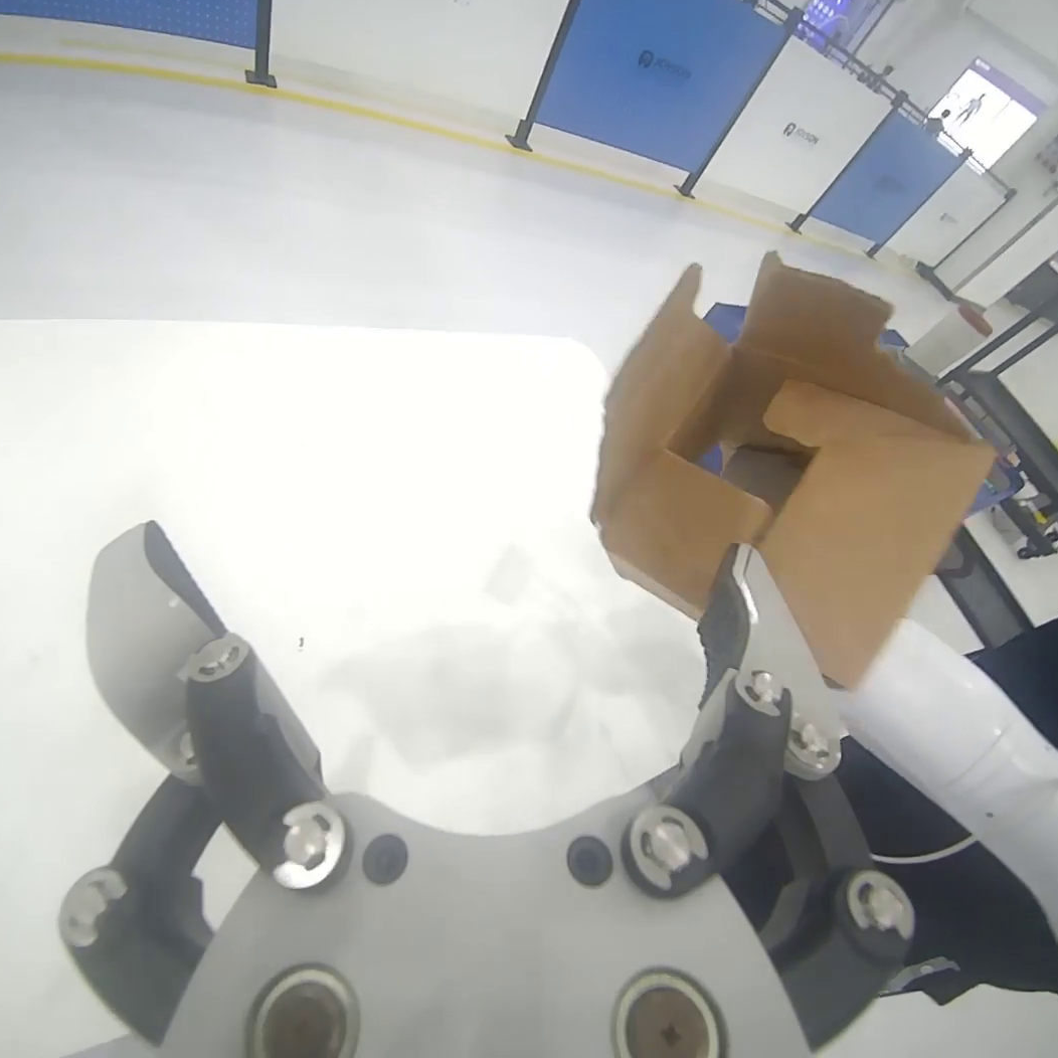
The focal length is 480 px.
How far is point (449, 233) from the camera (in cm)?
217.5
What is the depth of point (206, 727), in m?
0.068
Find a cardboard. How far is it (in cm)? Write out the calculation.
Location: (852, 477)
Endpoints: (623, 362), (944, 551)
Span in the image = sqrt((944 - 623)**2 + (551 - 362)**2) = 373 px
True span ~ 10.1 cm
Distance from the camera = focal length * true span / span in the image = 480 * 10.1 / 373 = 13.0 cm
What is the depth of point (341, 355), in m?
0.578
